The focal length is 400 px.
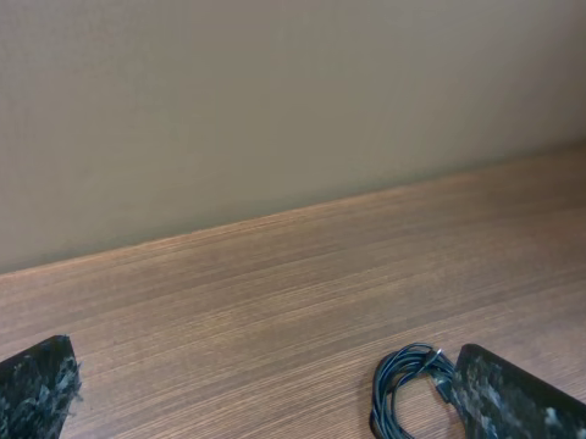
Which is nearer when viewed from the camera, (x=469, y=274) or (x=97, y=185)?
(x=97, y=185)

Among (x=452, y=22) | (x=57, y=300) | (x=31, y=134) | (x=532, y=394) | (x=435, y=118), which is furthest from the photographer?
(x=435, y=118)

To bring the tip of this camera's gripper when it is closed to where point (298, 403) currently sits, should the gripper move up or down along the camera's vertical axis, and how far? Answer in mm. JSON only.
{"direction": "down", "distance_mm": 144}

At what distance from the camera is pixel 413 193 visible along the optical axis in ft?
2.086

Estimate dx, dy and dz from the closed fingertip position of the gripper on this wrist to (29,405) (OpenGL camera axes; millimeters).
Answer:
(-46, -3, 20)

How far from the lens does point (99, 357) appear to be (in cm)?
40.3

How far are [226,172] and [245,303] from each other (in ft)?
0.572

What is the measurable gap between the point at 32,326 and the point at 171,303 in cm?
15.5

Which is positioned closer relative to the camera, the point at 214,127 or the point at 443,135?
the point at 214,127

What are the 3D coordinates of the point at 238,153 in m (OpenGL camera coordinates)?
(-0.071, 0.086, -0.511)

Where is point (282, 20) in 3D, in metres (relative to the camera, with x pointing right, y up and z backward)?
(-0.011, 0.213, -0.421)

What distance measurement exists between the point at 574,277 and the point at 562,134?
351 millimetres

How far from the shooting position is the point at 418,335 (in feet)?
1.466

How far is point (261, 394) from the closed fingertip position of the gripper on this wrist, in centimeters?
32.4

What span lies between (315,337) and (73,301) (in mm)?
286

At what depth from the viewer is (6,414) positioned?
0.224 ft

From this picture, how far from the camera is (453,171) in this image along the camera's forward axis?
69.8 centimetres

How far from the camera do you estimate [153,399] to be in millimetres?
376

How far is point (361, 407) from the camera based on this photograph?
384mm

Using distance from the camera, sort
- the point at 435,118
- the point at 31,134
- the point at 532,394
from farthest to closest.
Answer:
the point at 435,118
the point at 31,134
the point at 532,394

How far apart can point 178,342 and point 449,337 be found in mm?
299

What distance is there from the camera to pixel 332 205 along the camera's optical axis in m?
0.603

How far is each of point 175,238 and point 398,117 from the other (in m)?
0.358

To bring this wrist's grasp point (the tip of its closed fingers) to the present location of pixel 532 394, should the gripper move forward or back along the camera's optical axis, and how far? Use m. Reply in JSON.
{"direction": "back", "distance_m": 0.023}

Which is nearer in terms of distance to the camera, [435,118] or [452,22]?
[452,22]

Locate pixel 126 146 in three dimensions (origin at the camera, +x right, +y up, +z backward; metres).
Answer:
(-0.192, 0.084, -0.446)

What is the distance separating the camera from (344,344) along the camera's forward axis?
433mm
